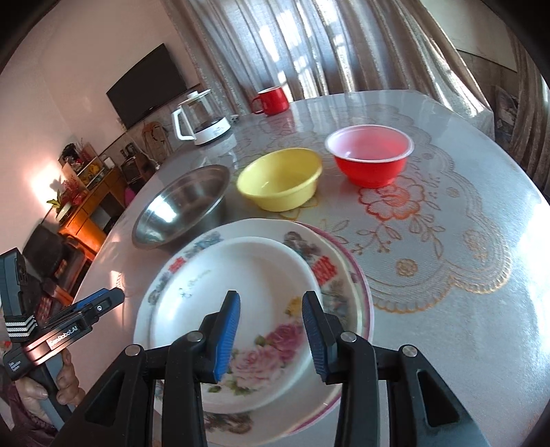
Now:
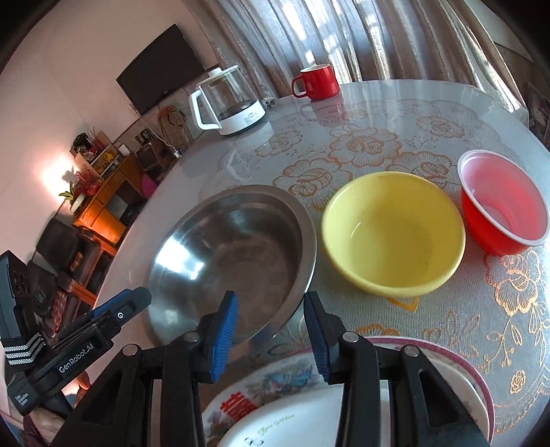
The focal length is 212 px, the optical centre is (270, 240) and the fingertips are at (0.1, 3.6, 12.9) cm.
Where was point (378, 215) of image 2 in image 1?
[280, 176]
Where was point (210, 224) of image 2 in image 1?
[181, 192]
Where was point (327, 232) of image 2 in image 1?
[240, 182]
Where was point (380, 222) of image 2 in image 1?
[281, 180]
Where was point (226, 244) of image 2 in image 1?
[190, 204]
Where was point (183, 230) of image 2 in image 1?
[163, 196]
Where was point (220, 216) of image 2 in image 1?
[188, 187]
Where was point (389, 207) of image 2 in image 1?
[286, 170]
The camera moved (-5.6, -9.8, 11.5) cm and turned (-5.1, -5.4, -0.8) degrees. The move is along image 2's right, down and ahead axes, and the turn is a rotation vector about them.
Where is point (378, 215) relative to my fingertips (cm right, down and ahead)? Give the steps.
In image 1: (280, 176)
Lens distortion: too large to triangulate
Depth by eye ≈ 17.5 cm
Right of the camera ≈ 9.9 cm
Down from the camera ≈ -2.3 cm
From the fingertips = (right, down, depth) - fingertips = (9.9, -2.3, 17.5) - (0.1, 3.6, 12.9) = (9.8, -5.9, 4.6) cm
Between the fingers? no
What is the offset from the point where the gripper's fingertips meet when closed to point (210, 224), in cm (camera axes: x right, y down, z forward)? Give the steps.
In image 1: (181, 192)
Lens distortion: too large to triangulate
Depth by eye ≈ 22.0 cm
Right of the camera ≈ -6.4 cm
Down from the camera ≈ -1.7 cm
From the fingertips = (right, down, depth) - fingertips = (-6.4, -1.7, 22.0) - (0.1, 3.6, 12.9) = (-6.5, -5.3, 9.1) cm
Between the fingers? no
